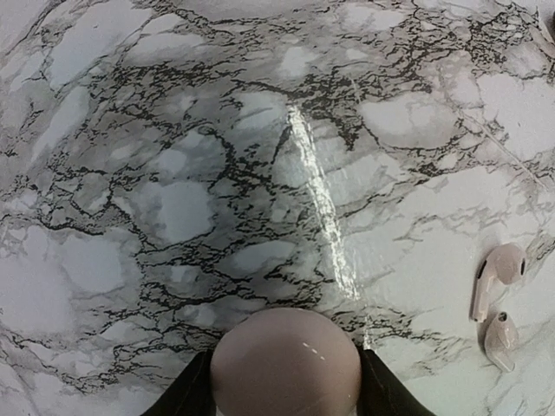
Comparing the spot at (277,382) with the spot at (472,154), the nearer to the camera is the spot at (277,382).
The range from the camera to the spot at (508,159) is 10 cm.
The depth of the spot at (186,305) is 10 cm.
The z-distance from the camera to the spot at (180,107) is 10 cm.
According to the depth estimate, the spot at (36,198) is 10 cm from the camera.
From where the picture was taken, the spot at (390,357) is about 10 cm away.
